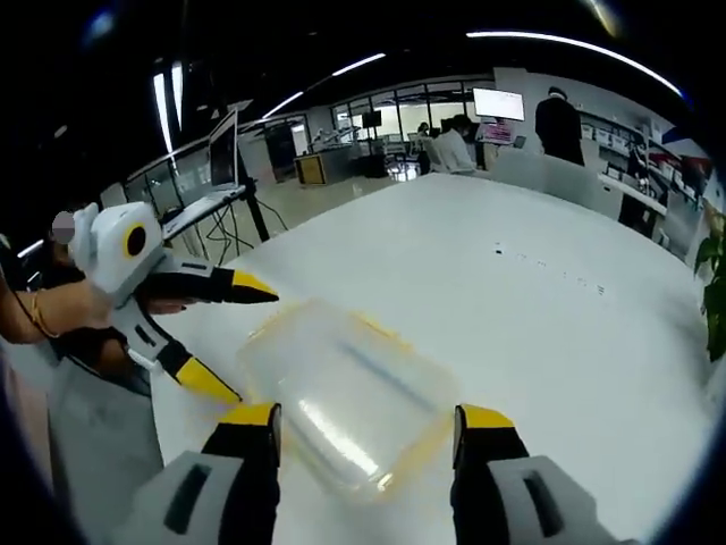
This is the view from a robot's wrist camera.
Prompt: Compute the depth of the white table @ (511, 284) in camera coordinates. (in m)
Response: 0.31m.

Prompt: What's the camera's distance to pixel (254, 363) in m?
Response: 0.26m.

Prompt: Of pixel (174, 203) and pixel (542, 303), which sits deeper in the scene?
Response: Pixel (174, 203).

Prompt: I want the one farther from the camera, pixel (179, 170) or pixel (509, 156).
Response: Pixel (179, 170).

